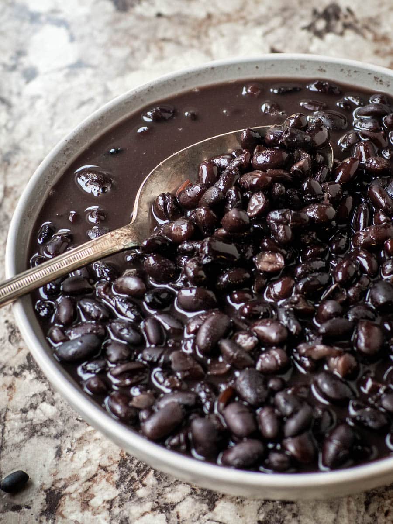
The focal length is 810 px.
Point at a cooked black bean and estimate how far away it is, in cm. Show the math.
Location: (212, 332)
Endpoints: (199, 350), (225, 314)
Apparent size = √((225 - 199)² + (350 - 314)²) = 44 px
True size ≈ 1.3 cm
Depth = focal length × true size / apparent size = 810 × 1.3 / 44 = 23.9 cm
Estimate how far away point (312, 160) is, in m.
0.275
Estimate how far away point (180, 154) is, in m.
0.290
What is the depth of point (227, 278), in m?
0.252
